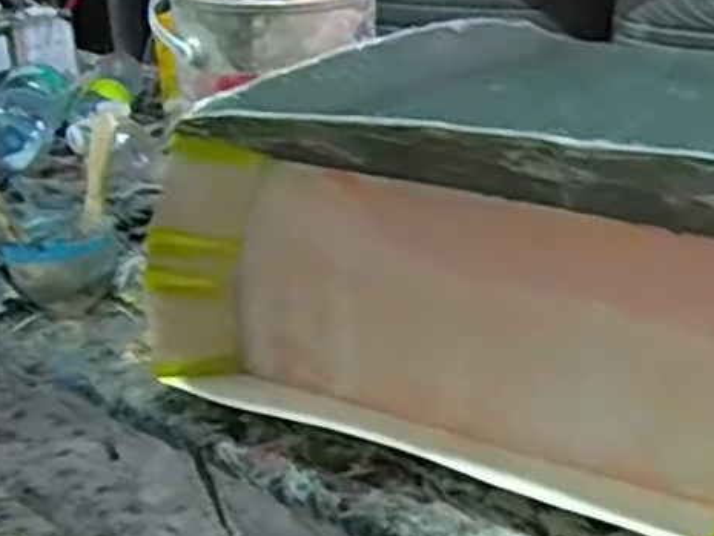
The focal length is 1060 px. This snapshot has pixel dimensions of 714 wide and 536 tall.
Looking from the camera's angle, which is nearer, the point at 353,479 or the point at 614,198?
the point at 614,198

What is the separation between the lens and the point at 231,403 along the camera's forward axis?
0.608m

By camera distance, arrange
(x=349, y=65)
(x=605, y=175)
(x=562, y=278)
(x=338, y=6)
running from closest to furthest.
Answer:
1. (x=605, y=175)
2. (x=562, y=278)
3. (x=349, y=65)
4. (x=338, y=6)

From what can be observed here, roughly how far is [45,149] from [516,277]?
734mm

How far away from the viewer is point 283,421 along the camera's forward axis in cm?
59.2

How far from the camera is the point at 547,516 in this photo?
510 mm

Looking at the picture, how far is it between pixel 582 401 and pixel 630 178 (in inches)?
5.25

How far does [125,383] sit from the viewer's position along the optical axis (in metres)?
0.662

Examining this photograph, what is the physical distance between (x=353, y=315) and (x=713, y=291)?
0.632 feet

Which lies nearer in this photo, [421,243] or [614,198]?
[614,198]

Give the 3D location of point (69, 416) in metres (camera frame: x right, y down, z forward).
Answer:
(-0.533, 0.276, 1.959)

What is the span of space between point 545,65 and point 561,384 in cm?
29.4

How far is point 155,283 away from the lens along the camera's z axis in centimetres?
61.1

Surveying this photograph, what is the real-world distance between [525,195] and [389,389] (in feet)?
0.506

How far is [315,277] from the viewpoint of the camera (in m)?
0.577

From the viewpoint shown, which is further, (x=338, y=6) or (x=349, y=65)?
(x=338, y=6)

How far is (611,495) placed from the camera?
0.531 meters

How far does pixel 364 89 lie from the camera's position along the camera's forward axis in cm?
67.2

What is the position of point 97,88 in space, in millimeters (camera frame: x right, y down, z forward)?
(-300, -207, 1216)

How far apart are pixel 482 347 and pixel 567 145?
0.471ft

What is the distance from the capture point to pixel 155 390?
2.155 feet

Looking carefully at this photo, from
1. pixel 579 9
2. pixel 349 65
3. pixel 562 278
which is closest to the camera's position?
pixel 562 278

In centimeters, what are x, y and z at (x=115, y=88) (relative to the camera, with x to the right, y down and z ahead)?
(-28.1, -20.9, 122.8)
